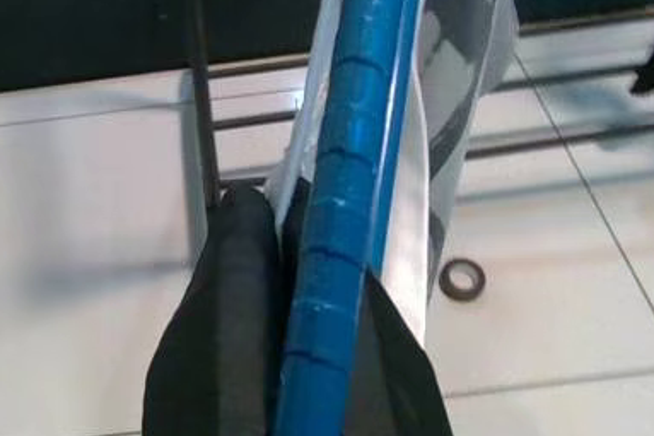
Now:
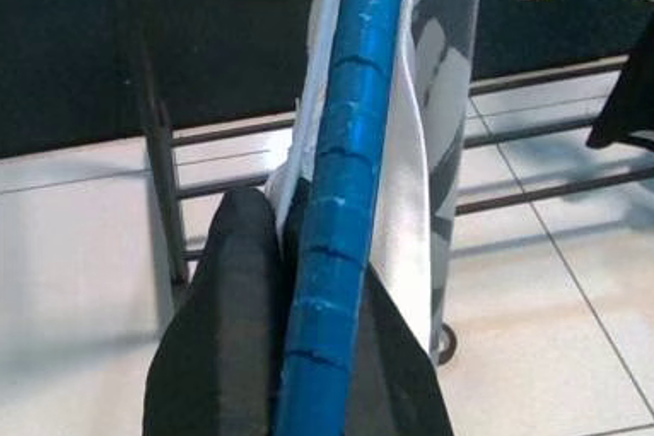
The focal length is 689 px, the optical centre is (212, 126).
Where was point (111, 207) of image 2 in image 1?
[146, 139]
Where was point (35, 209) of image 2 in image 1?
[70, 137]
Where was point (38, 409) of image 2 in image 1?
[72, 327]
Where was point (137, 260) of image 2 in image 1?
[170, 190]
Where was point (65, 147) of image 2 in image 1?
[100, 79]
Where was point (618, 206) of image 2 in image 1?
out of view
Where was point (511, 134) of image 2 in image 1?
[550, 79]
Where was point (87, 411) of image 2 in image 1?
[120, 330]
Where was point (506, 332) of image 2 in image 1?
[535, 274]
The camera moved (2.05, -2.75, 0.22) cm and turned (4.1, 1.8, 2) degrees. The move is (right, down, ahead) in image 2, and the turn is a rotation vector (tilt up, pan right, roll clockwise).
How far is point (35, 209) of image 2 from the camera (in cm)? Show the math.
Match in image 1: (70, 137)
Lens distortion: small
With the camera's turn undone = (70, 137) rotated by (-4.1, -1.8, -2) degrees = (48, 192)
Shift in y = 192 - 209 = -17 px
Pixels from centre = 192 - 126 = 66 px
Depth = (focal length * move down - pixels from centre * move ahead) / shift = (689 * (-2.75) - 66 * 0.22) / (-17) = (-1894.75 - 14.52) / (-17) = -1909.27 / (-17) = 112.3 cm
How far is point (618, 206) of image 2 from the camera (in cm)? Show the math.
Match in image 1: out of view, so can't triangulate
Estimated depth ~ 107.8 cm
